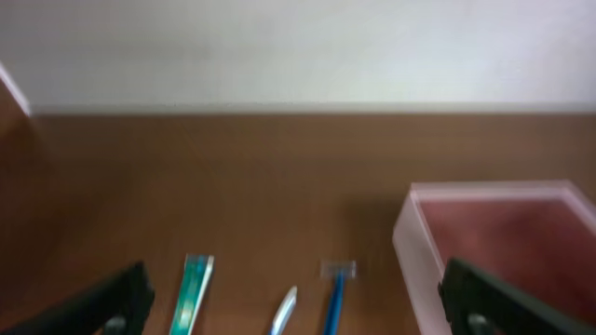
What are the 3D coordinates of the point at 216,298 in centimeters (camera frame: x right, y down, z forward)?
(-9.4, 14.8, 34.4)

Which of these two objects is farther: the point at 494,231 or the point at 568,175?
the point at 568,175

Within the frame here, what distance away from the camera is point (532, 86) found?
620mm

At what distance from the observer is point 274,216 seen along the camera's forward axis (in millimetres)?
430

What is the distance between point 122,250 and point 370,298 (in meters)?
0.31

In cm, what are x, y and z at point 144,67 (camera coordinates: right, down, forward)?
(-28.9, -18.9, 56.2)

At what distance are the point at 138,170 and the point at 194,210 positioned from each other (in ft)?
0.45

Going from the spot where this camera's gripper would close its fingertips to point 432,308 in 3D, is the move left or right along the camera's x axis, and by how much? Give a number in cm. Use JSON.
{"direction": "right", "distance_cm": 13.3}

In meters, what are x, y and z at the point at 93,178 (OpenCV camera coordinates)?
(-0.328, 0.016, 0.479)

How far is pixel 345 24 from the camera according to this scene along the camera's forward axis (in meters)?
0.53

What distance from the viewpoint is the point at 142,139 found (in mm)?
553

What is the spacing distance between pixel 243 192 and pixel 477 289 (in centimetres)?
40.6

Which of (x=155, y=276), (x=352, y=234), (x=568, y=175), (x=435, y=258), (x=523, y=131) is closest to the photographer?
(x=435, y=258)

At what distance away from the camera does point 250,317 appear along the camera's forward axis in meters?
0.33

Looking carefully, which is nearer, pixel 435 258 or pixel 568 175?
pixel 435 258

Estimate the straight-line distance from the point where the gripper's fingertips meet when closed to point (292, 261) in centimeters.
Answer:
29.6

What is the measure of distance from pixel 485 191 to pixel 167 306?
394 mm

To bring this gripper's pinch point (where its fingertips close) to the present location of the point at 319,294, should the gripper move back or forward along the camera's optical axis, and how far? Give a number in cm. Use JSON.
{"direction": "forward", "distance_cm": 25.3}

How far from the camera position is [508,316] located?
6.6cm

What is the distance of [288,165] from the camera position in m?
0.51

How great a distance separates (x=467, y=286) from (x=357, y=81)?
1.856ft

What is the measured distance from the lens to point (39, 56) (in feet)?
1.77

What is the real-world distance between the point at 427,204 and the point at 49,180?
1.846 feet

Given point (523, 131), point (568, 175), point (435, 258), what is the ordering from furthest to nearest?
point (523, 131)
point (568, 175)
point (435, 258)

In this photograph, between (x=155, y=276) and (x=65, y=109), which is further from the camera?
(x=65, y=109)

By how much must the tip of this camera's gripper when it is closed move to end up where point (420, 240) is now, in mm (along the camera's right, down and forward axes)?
(131, 44, 229)

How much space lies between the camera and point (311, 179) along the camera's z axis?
483 mm
